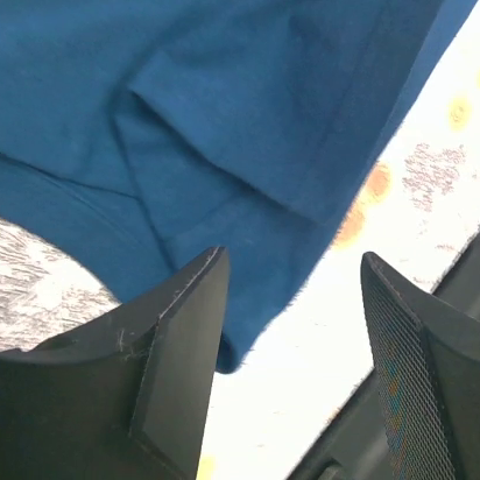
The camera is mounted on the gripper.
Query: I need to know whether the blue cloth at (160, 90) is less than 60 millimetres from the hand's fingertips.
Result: No.
